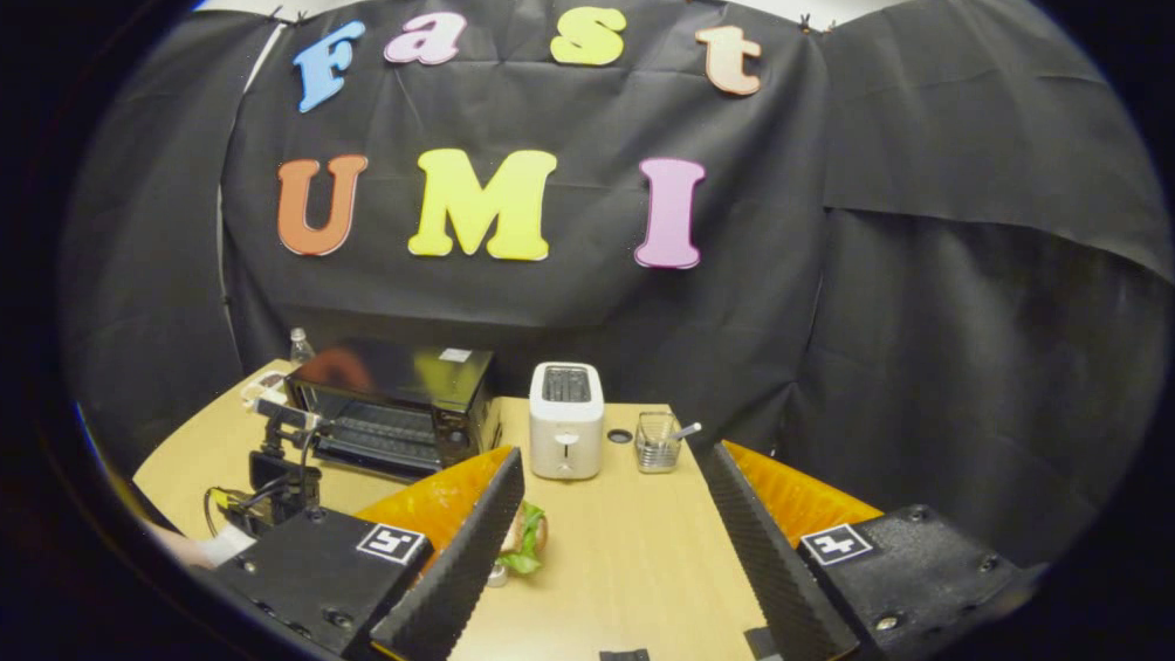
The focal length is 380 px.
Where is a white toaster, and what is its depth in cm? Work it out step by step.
Position in the image: (568, 406)
Endpoints: (530, 420), (602, 420)
Apparent span = 602 - 530 = 72 px
Real span: about 10.9 cm
Distance from the camera = focal length * real span / apparent span = 380 * 10.9 / 72 = 57.5 cm
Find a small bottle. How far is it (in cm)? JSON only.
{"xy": [302, 353], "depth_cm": 55.6}
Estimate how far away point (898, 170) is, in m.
0.58
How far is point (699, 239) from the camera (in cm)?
87.2
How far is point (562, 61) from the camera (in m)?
0.75
